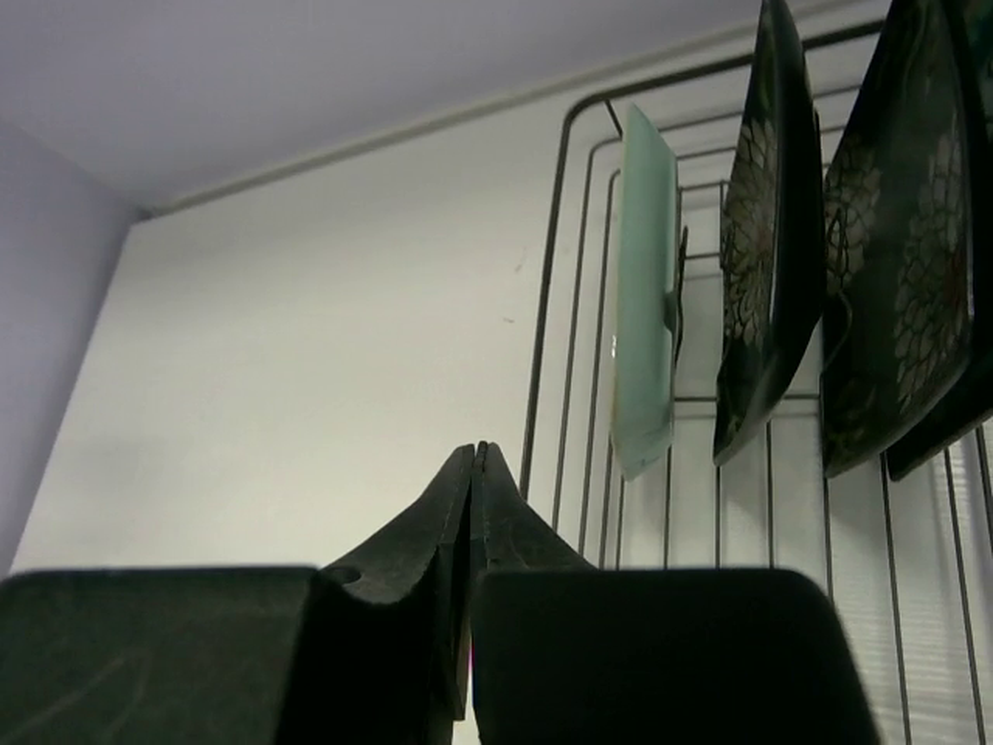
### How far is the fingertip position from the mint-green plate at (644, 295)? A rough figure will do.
approximately 17cm

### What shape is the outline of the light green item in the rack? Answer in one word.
Square

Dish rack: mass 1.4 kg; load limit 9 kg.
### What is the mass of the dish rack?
The dish rack has a mass of 1.4 kg.

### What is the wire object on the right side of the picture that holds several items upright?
It is a dish rack.

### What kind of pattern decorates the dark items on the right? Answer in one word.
Floral

